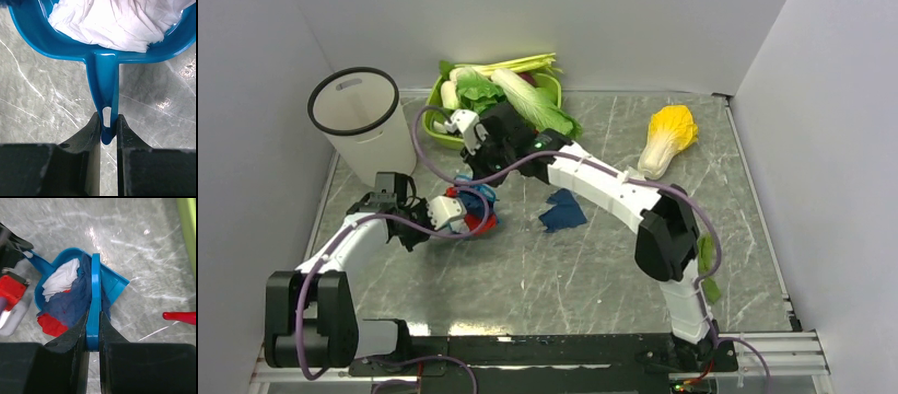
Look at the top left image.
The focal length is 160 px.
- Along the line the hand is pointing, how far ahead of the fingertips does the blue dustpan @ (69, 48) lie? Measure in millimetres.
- Along where the gripper points, the separation between its tips and the blue dustpan @ (69, 48) is 15 mm.
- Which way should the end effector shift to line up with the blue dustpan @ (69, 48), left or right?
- The lateral correction needed for the blue dustpan @ (69, 48) is to the left.
